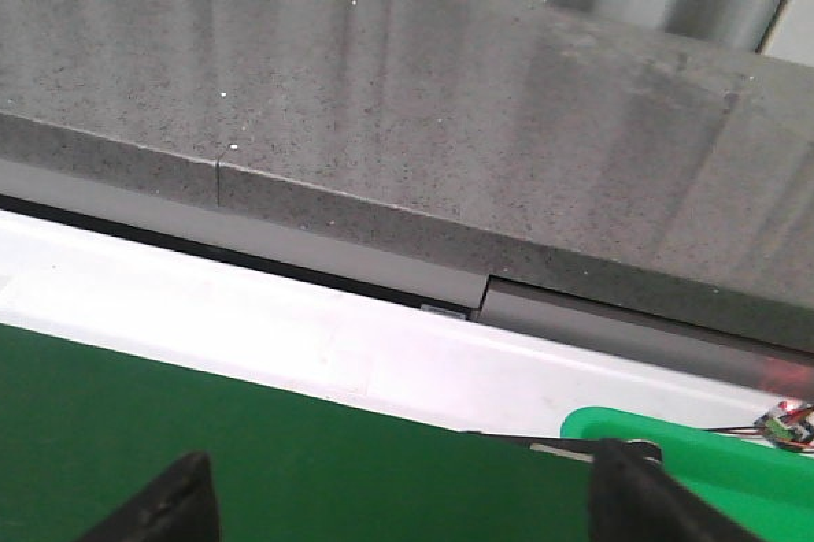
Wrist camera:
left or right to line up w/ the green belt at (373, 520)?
That's left.
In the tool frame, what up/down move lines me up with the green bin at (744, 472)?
The TCP, moving up or down in the gripper's frame to center on the green bin at (744, 472), needs to go 8 inches down.
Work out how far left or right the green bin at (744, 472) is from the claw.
Estimate: 9 inches to the right.
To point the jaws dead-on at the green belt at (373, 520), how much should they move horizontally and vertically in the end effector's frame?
Move the gripper 1 inch to the left and 6 inches down.
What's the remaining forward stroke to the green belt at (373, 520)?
Approximately 7 inches.
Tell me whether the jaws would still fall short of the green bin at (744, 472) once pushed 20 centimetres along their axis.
Yes
